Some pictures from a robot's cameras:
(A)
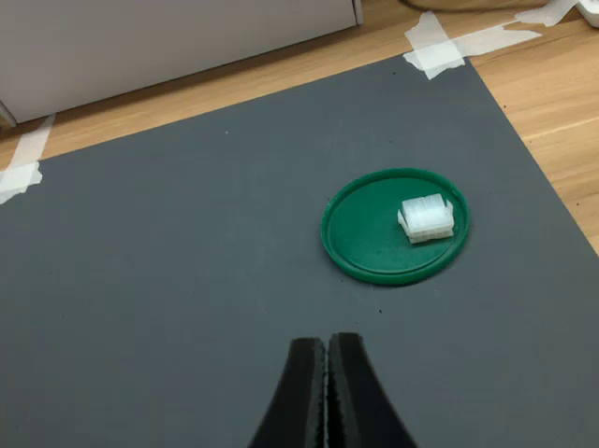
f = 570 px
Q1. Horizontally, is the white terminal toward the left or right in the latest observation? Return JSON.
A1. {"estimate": "right"}

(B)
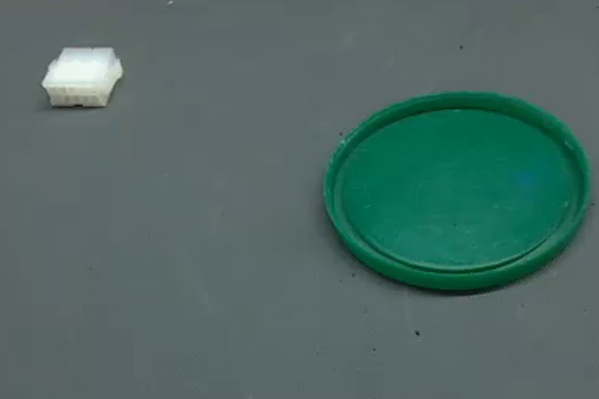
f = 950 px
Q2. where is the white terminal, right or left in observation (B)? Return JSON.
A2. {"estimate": "left"}

